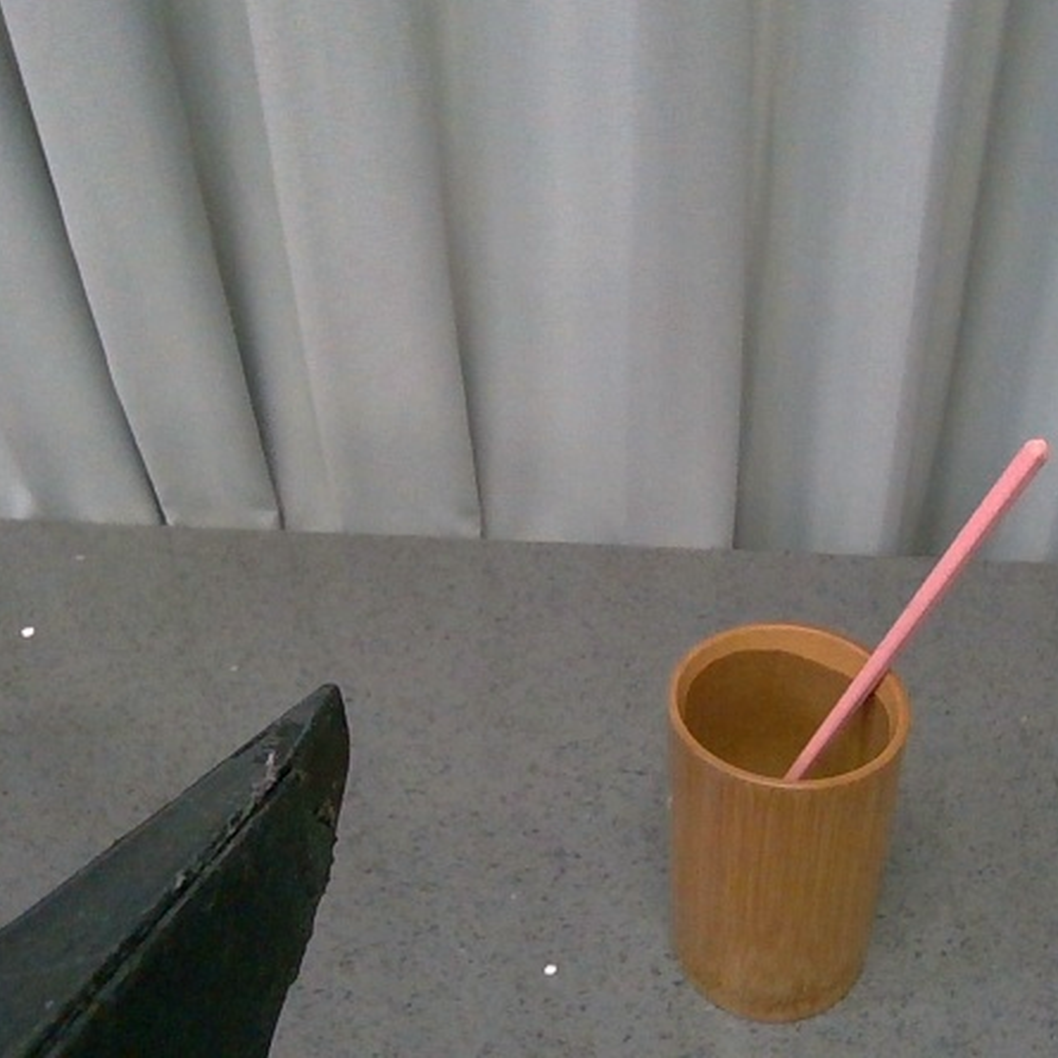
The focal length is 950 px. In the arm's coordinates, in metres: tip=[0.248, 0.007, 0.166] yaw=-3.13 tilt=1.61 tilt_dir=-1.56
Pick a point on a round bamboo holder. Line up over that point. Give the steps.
Round bamboo holder: pixel (785, 871)
Where the gripper would land: below the picture
Gap right in the picture ≈ 0.034 m
Gap up in the picture ≈ 0.142 m
Picture right, in the arm's axes = (cos(yaw), sin(yaw)) = (cos(-3.13), sin(-3.13)) = (-1.000, -0.012)
Picture up, in the arm's axes = (-sin(yaw), cos(yaw)) = (0.012, -1.000)
Move = gap right × picture right + gap up × picture up = 0.034 × (-1.000, -0.012) + 0.142 × (0.012, -1.000) = (-0.032, -0.142) m
New position = tip + move = (0.248, 0.007) + (-0.032, -0.142) = (0.216, -0.135) m
Length of the move = √((-0.032)² + (-0.142)²) = 0.146 m
Already lined up (within 0.02 m)? 0.146 ≥ 0.02, so no
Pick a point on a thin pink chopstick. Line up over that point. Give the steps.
Thin pink chopstick: pixel (928, 595)
Where the gripper would land: below the picture
Gap right in the picture ≈ 0.082 m
Gap up in the picture ≈ 0.183 m
Picture right, in the arm's axes = (cos(yaw), sin(yaw)) = (cos(-3.13), sin(-3.13)) = (-1.000, -0.012)
Picture up, in the arm's axes = (-sin(yaw), cos(yaw)) = (0.012, -1.000)
Move = gap right × picture right + gap up × picture up = 0.082 × (-1.000, -0.012) + 0.183 × (0.012, -1.000) = (-0.080, -0.184) m
New position = tip + move = (0.248, 0.007) + (-0.080, -0.184) = (0.168, -0.177) m
Length of the move = √((-0.080)² + (-0.184)²) = 0.201 m
Already lined up (within 0.02 m)? 0.201 ≥ 0.02, so no
